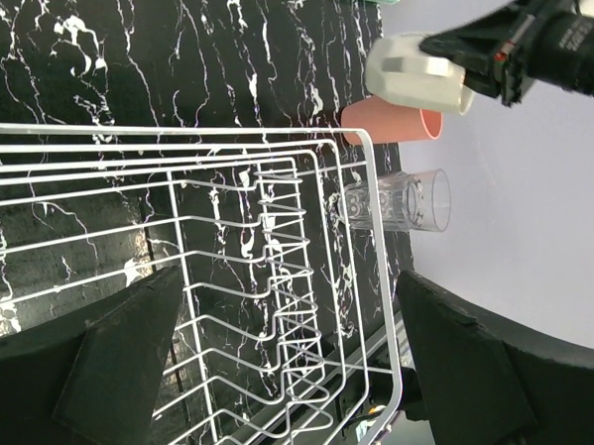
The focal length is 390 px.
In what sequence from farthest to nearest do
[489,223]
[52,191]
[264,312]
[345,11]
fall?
1. [489,223]
2. [345,11]
3. [264,312]
4. [52,191]

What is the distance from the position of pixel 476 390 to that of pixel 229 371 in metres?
0.34

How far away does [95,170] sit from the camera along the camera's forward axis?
29.4 centimetres

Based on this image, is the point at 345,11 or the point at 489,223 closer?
the point at 345,11

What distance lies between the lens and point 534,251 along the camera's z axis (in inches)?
27.94

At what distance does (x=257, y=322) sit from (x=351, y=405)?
225 millimetres

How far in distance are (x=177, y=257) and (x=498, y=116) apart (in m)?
0.64

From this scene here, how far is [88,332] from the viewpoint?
0.262 feet

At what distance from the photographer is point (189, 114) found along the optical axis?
36.7 cm

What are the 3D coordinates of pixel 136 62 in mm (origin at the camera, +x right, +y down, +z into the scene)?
(-137, -136, 327)

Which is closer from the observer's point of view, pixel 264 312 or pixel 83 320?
pixel 83 320

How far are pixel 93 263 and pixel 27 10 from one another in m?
0.18

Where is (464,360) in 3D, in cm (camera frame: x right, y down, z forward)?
(4.0, 3.3, 9.1)

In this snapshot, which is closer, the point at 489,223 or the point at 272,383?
the point at 272,383

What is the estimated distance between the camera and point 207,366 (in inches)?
14.51

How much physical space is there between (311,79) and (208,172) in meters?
0.23

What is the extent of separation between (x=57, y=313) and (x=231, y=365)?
0.586ft

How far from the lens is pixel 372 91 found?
44.1cm

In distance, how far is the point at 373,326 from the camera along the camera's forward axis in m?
0.63

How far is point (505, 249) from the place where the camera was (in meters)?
0.74

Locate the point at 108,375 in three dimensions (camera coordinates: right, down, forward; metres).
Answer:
(-0.043, 0.035, 0.088)

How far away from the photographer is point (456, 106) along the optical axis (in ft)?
1.30

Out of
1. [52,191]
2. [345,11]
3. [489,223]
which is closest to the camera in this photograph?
[52,191]
